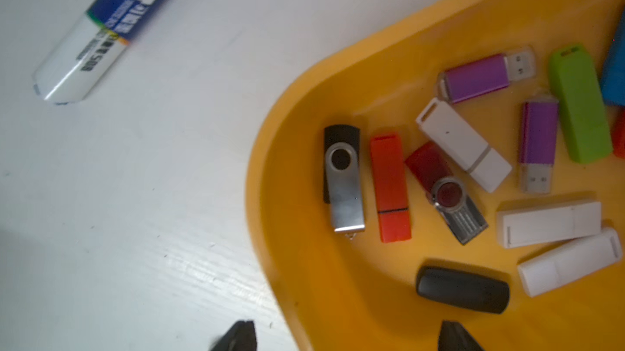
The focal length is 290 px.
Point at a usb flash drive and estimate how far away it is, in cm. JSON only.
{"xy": [488, 74], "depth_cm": 14.8}
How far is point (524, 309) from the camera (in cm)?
16.7
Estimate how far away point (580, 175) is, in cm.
16.4
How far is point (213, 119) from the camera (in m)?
0.16
